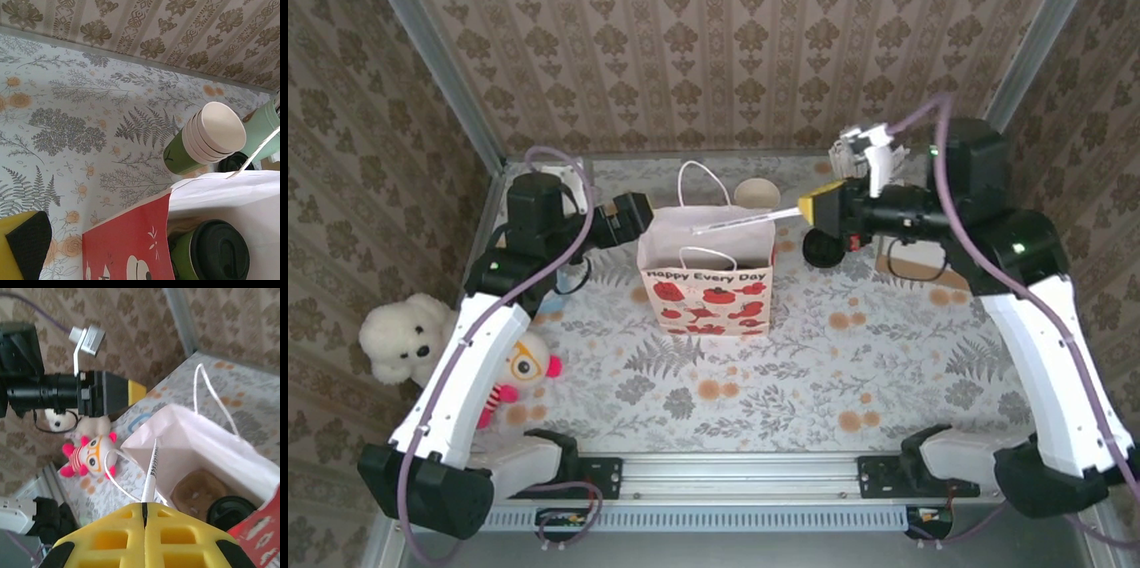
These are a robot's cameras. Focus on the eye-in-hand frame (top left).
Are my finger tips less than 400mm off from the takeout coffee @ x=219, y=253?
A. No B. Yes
B. Yes
